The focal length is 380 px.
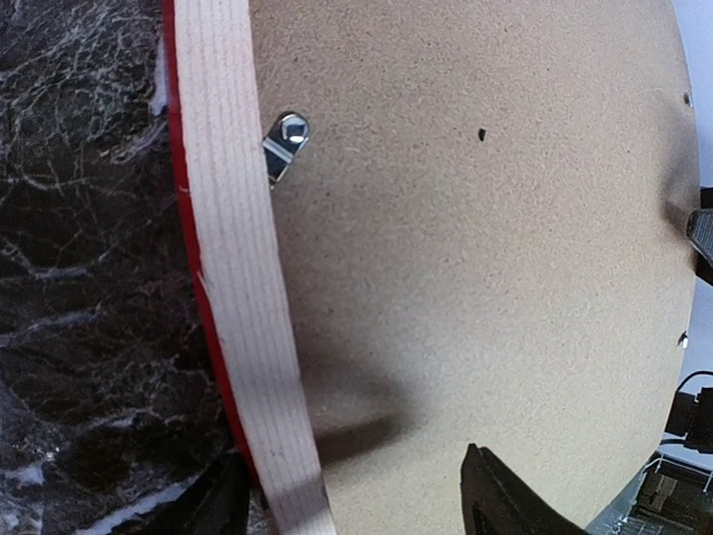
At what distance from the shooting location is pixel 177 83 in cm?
6.1

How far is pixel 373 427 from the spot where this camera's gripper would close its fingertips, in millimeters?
15

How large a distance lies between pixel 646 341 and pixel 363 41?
264mm

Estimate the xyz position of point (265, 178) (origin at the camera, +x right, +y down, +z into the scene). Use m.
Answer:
(-0.015, -0.017, 0.070)

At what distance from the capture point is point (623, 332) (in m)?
0.180

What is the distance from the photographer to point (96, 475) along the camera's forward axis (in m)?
0.074

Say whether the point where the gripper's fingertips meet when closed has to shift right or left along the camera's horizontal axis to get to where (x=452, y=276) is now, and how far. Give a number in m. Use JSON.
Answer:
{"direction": "right", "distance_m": 0.029}

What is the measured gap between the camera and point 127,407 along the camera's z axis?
0.078 m

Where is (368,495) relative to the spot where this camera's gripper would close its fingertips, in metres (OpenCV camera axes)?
(0.004, 0.019, 0.016)

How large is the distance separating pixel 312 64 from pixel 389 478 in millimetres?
122

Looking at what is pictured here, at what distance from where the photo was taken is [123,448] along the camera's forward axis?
78 mm

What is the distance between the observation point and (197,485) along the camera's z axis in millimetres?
71

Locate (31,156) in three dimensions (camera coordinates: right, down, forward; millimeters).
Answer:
(-68, -24, 61)

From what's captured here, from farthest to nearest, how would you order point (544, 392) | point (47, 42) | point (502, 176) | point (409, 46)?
1. point (544, 392)
2. point (502, 176)
3. point (409, 46)
4. point (47, 42)

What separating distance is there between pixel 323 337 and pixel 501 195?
72 millimetres

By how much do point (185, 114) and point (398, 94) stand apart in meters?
0.055

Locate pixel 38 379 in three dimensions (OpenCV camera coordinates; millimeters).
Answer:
(-71, 26, 66)

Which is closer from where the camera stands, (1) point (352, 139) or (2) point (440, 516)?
(1) point (352, 139)

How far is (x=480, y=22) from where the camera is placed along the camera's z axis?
0.103 m

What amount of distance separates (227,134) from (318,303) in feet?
0.145

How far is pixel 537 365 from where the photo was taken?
0.454ft

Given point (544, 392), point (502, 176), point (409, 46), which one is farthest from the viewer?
point (544, 392)

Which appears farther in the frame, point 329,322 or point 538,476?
point 538,476

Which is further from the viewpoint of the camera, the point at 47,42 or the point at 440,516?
the point at 440,516

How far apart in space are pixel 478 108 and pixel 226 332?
95 mm

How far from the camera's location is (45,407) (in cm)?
6.7

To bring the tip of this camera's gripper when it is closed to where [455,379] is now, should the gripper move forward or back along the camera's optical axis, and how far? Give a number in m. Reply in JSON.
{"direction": "forward", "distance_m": 0.024}
